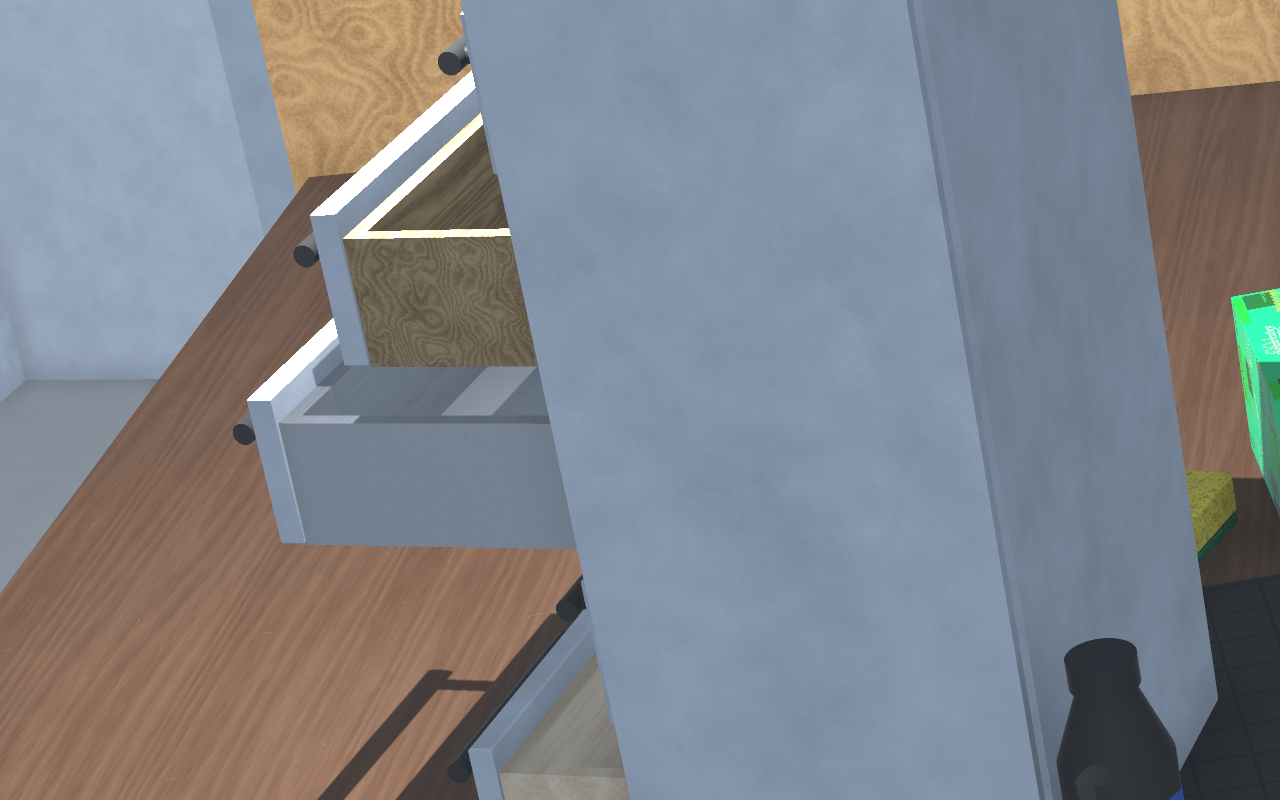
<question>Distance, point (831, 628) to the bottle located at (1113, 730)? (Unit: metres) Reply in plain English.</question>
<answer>Looks like 0.13 meters.</answer>
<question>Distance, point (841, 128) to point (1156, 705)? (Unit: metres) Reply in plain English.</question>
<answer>Looks like 0.38 meters.</answer>
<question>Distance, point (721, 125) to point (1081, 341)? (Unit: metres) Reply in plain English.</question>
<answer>Looks like 0.22 meters.</answer>
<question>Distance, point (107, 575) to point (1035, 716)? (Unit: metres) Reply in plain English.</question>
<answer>Looks like 0.76 meters.</answer>
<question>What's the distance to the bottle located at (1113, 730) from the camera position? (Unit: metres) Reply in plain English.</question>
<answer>About 1.66 meters.</answer>
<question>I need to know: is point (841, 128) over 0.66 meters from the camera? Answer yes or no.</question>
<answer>Yes.</answer>
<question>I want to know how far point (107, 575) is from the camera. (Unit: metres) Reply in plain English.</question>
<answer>Point (107, 575) sits about 2.30 meters away.</answer>
